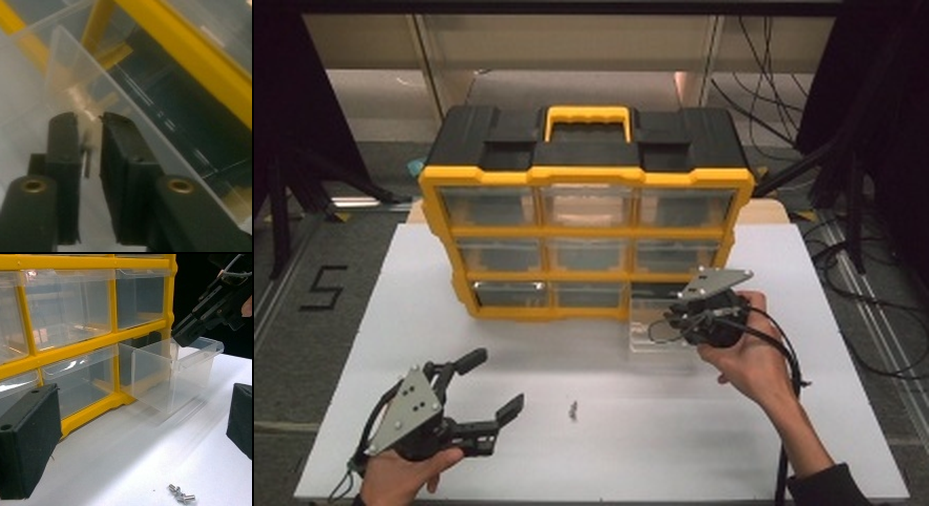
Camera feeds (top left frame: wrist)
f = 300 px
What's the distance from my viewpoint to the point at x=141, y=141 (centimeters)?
9.0

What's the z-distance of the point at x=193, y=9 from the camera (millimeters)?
132

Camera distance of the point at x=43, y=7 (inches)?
7.9

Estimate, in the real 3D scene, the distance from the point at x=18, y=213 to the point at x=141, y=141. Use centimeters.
4.2

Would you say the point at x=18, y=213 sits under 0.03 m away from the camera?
Nope.

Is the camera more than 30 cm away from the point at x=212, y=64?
Nope.

